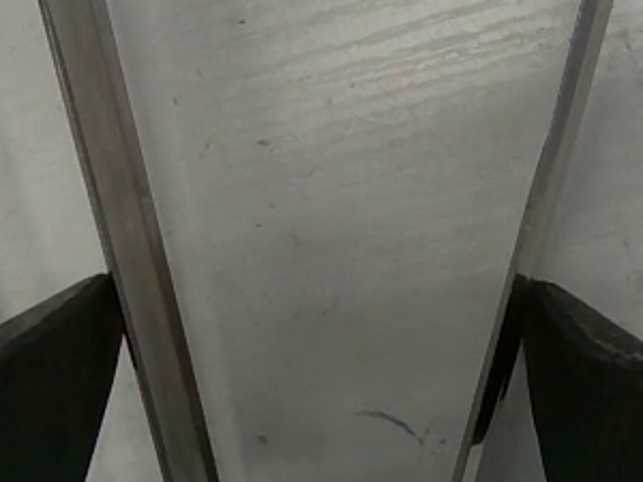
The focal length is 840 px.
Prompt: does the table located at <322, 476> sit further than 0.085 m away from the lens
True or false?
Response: true

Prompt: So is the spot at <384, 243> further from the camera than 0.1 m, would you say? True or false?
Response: true

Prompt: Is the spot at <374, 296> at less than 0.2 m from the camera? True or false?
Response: true

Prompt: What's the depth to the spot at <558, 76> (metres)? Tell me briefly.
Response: It's roughly 0.144 m from the lens.

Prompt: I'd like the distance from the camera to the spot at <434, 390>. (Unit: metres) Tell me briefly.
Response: Around 0.159 m.

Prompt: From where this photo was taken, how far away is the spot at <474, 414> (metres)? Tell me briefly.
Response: It's about 0.158 m away.

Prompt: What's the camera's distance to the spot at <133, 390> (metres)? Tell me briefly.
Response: I'd say 0.173 m.

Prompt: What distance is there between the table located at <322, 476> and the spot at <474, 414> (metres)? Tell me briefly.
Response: Estimated: 0.033 m.

